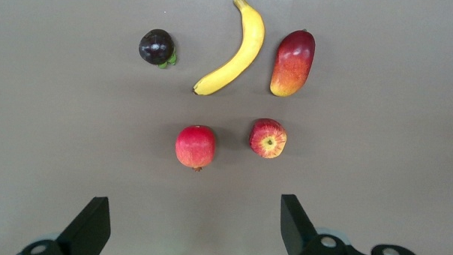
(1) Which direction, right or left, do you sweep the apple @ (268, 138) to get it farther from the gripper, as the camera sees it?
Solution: right
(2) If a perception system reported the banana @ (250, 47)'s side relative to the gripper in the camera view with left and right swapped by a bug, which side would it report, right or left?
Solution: left
